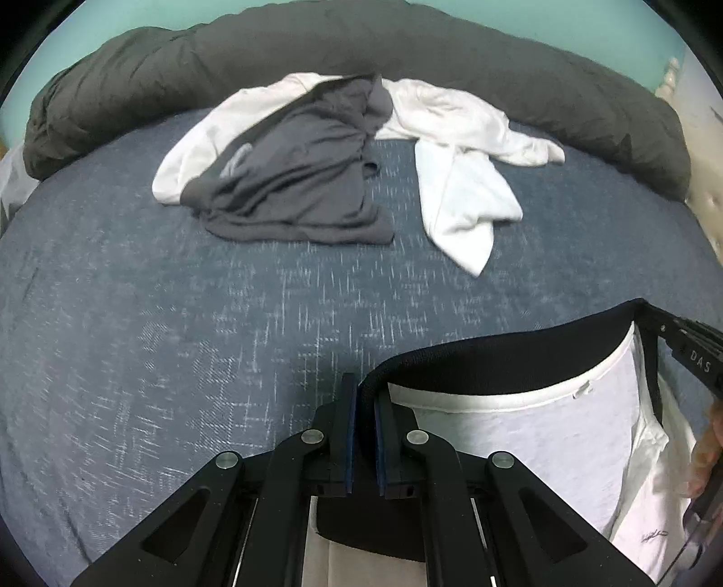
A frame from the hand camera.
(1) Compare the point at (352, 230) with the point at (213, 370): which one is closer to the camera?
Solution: The point at (213, 370).
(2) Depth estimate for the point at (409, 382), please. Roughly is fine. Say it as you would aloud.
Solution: One hundred fifteen millimetres.
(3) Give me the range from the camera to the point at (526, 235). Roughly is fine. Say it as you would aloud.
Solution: Two hundred thirteen millimetres.
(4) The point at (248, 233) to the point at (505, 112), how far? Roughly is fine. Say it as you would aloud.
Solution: Four hundred fifty-three millimetres.
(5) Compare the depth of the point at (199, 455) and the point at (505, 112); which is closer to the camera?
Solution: The point at (199, 455).
